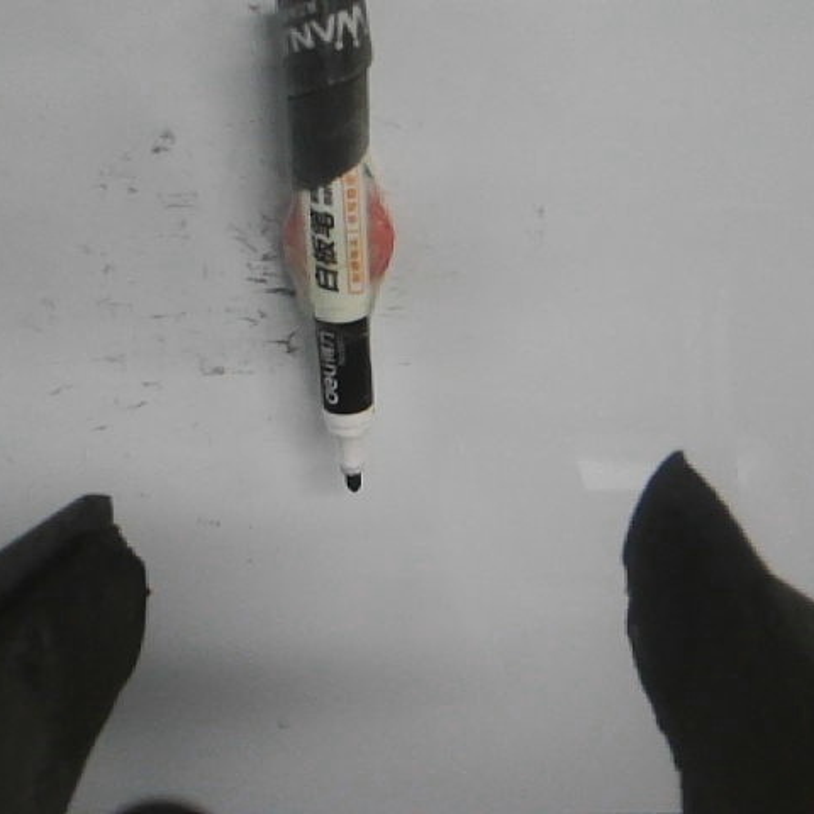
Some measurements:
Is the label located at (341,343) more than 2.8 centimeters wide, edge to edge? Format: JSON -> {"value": false}
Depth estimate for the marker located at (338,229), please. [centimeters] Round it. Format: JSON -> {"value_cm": 20}
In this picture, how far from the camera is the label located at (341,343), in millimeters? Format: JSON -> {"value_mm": 218}
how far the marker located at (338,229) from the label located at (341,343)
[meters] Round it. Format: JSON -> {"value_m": 0.03}
